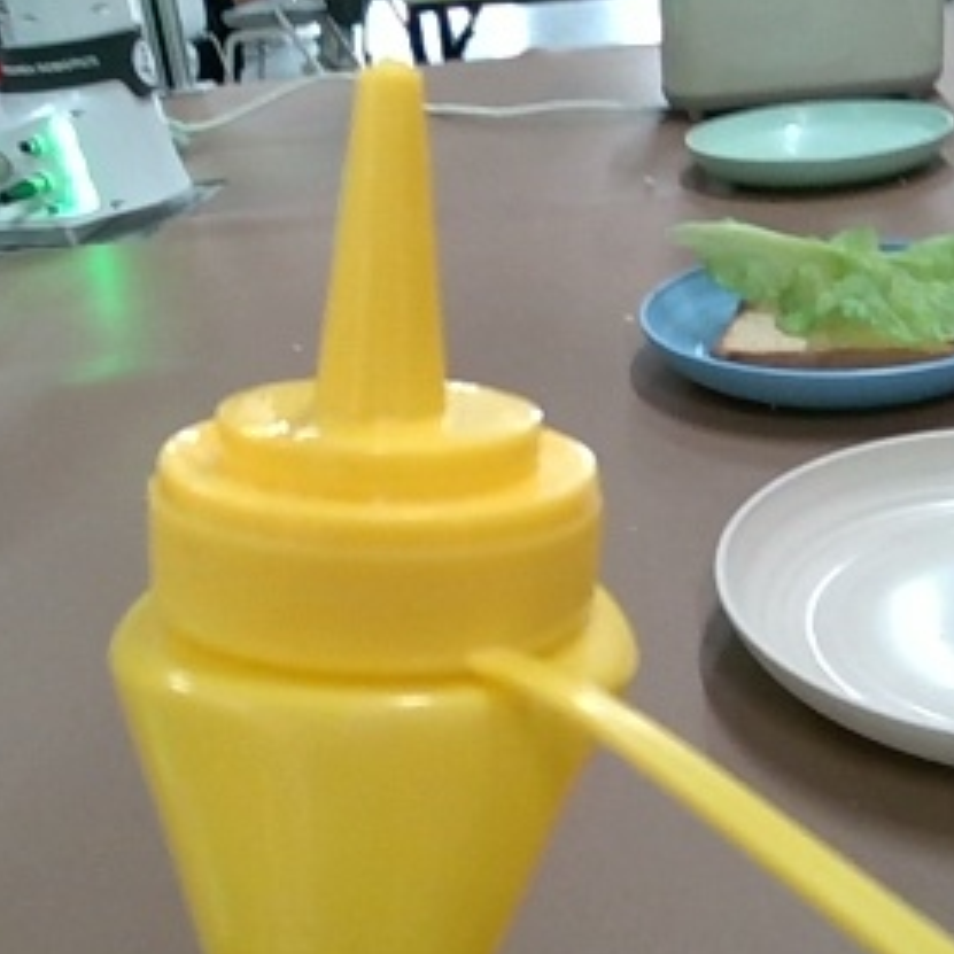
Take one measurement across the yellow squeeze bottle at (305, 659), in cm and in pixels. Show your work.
Physical size ≈ 3.8 cm
Endpoints: (150, 596), (574, 770)
Apparent size = sqrt((574 - 150)^2 + (770 - 596)^2) = 458 px
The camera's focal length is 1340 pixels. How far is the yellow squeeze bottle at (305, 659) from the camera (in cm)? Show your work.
Depth = focal length * physical size / apparent size = 1340 * 3.8 / 458 = 11.1 cm
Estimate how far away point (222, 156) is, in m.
1.299
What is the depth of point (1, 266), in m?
1.017
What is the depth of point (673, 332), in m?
0.670
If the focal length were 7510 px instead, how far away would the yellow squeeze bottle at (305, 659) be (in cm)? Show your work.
Depth = focal length * physical size / apparent size = 7510 * 3.8 / 458 = 62.3 cm
